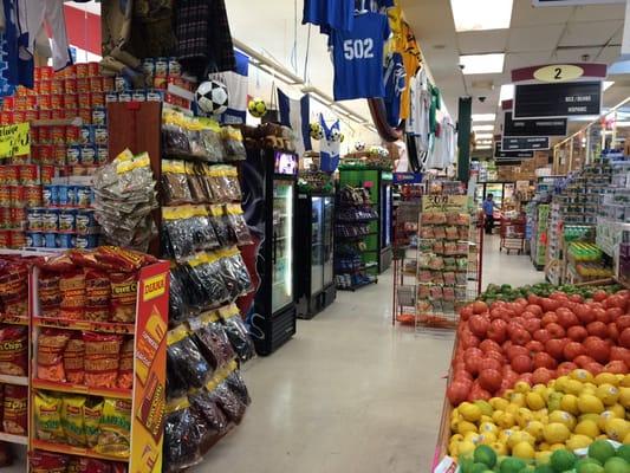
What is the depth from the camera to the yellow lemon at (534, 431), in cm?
178.0
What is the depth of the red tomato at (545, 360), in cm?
247.5
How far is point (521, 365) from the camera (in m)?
2.453
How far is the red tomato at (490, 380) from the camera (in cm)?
228.9
